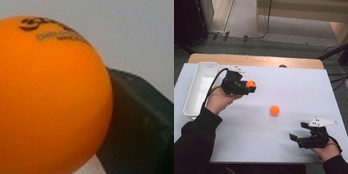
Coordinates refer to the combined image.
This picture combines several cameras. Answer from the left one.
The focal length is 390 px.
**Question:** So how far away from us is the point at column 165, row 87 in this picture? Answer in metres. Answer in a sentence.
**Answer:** The range from the camera to the point at column 165, row 87 is 0.320 m.

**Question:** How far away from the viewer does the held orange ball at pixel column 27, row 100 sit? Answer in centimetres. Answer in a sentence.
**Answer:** The held orange ball at pixel column 27, row 100 has a depth from the camera of 8.0 cm.

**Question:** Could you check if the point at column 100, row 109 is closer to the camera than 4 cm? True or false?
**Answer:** False.

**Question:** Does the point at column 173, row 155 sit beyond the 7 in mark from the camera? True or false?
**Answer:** False.

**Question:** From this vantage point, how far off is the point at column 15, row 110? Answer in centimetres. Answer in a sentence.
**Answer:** Measured from the camera, the point at column 15, row 110 is 7.9 cm away.

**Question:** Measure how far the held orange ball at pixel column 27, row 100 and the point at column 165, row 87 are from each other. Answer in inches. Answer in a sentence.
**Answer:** distance from the held orange ball at pixel column 27, row 100 to the point at column 165, row 87 is roughly 9.8 in

